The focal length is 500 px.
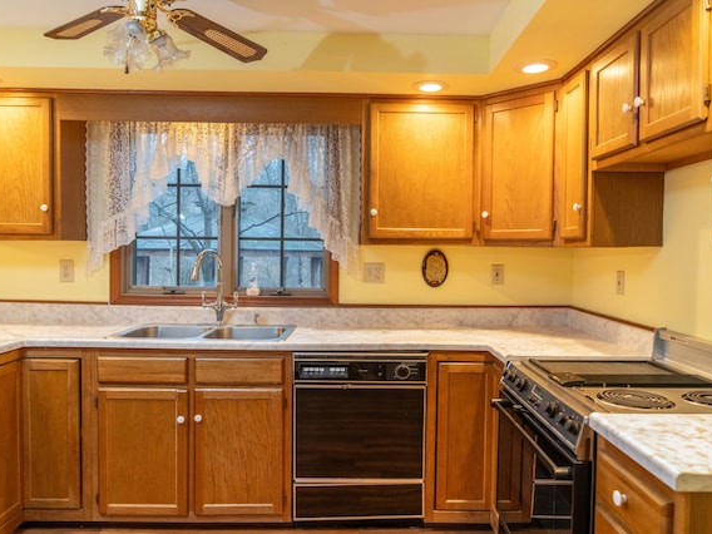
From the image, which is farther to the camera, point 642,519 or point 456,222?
point 456,222

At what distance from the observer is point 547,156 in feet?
7.91

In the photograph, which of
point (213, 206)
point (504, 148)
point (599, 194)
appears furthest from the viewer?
point (213, 206)

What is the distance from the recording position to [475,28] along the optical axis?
2268 mm

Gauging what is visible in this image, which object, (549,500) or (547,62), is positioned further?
(547,62)

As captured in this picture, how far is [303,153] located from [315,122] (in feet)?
0.75

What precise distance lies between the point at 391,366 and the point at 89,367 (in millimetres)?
1419

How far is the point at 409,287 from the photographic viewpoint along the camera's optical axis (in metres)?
2.98

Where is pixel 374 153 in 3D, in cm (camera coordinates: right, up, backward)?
(10, 60, -264)

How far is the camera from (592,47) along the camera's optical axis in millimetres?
2010

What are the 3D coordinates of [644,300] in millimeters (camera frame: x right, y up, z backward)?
(1307, -150, -2250)

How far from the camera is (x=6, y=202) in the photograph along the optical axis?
2.68m

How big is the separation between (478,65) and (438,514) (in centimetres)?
213

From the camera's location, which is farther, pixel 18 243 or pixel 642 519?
pixel 18 243

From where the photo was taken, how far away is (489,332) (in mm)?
2705

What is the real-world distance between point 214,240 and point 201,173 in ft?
1.38

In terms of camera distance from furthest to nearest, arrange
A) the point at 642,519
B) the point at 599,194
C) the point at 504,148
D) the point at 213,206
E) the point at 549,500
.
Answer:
the point at 213,206 → the point at 504,148 → the point at 599,194 → the point at 549,500 → the point at 642,519

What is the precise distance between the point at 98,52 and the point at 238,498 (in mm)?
2184

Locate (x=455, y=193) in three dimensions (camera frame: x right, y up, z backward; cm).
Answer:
(53, 39, -264)

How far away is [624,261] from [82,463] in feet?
9.08

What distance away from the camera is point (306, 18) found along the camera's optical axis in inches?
86.3

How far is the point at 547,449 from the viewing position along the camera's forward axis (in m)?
1.61

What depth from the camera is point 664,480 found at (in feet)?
3.53
